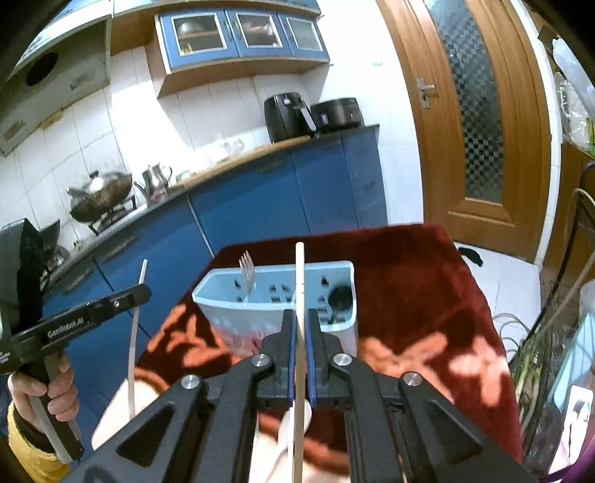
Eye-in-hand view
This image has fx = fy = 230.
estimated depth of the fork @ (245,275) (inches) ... 10
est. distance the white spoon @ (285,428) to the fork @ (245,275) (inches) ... 7
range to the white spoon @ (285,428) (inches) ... 7
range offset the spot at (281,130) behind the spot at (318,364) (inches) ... 40
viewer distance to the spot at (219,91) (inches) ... 41
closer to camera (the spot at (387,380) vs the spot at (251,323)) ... spot at (387,380)
